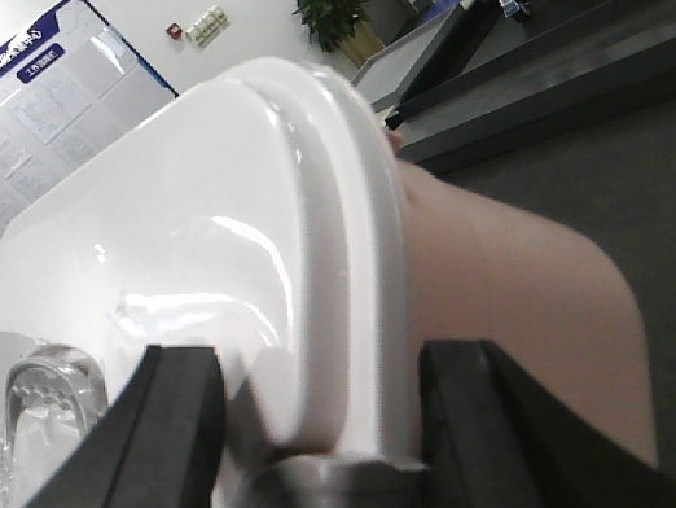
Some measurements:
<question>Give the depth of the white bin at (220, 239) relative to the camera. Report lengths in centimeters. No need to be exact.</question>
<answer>The camera is 16 cm from the white bin at (220, 239).</answer>
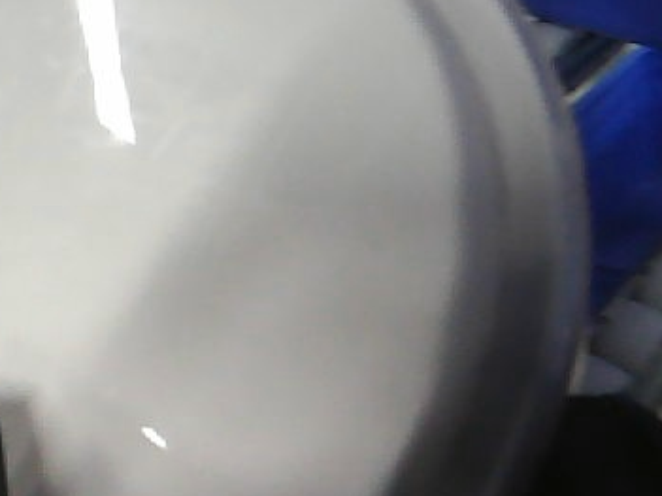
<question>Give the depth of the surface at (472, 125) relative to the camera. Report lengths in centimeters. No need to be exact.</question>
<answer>The camera is 10 cm from the surface at (472, 125).</answer>
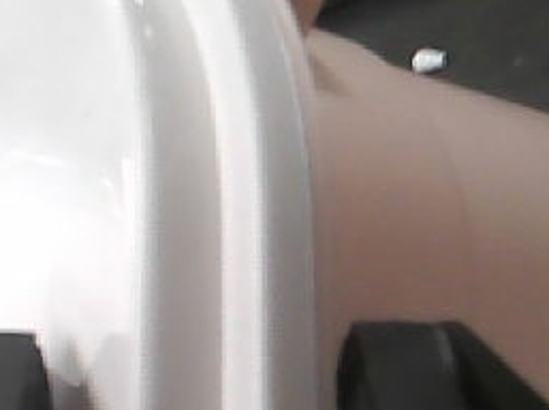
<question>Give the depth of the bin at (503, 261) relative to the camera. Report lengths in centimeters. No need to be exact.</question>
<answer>The camera is 18 cm from the bin at (503, 261).</answer>
